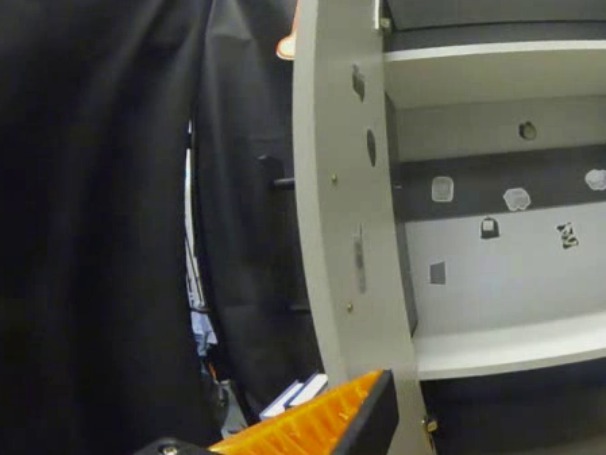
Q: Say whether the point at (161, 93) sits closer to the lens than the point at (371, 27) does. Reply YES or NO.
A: NO
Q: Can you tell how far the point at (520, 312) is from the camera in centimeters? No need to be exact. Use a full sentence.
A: The distance from the camera to the point at (520, 312) is 68 centimetres.
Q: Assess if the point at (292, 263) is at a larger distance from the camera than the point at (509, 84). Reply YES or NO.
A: YES
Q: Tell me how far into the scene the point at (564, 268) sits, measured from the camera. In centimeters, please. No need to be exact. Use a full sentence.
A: The range from the camera to the point at (564, 268) is 65 centimetres.
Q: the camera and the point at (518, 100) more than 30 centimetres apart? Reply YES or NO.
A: YES
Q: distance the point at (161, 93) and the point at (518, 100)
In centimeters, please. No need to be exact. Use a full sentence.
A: Taking depth into account, the point at (161, 93) and the point at (518, 100) are 70 centimetres apart.
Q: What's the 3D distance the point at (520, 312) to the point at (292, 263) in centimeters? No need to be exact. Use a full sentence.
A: The real-world distance between the point at (520, 312) and the point at (292, 263) is approximately 45 centimetres.
